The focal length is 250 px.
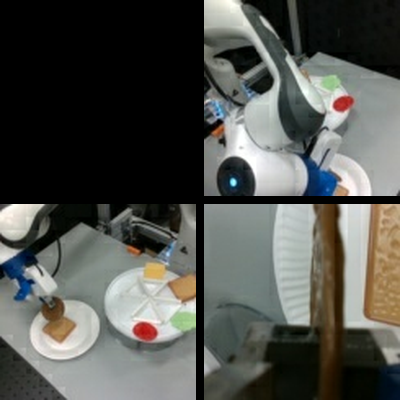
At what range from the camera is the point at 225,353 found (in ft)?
0.957

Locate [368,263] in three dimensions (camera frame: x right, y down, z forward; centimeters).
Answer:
(3.8, -3.1, 16.4)

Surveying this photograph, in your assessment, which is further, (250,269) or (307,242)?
(250,269)

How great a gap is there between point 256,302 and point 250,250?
5.8cm

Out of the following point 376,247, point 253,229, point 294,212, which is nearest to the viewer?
point 376,247

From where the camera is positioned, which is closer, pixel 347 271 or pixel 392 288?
pixel 392 288

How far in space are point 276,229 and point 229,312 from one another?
0.499ft

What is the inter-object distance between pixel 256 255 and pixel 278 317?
0.070 m

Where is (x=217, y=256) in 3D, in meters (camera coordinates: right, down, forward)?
(-0.113, -0.064, 0.306)

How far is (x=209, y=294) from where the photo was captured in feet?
1.103

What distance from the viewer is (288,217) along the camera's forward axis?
20.0cm

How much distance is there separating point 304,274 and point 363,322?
0.213 feet

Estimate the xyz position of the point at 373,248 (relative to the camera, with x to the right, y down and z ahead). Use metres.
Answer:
(0.041, -0.039, 0.160)

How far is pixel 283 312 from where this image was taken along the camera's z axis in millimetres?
265

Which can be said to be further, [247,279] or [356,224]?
[247,279]

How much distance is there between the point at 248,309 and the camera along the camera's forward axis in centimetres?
29.5

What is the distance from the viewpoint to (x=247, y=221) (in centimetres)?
26.1

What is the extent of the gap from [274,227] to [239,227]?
0.265ft

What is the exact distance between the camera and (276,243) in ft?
0.699

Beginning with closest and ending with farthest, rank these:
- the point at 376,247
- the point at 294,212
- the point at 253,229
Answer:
1. the point at 376,247
2. the point at 294,212
3. the point at 253,229

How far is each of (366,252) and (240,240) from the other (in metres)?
0.151

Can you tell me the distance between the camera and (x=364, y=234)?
184mm

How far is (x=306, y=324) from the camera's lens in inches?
8.86
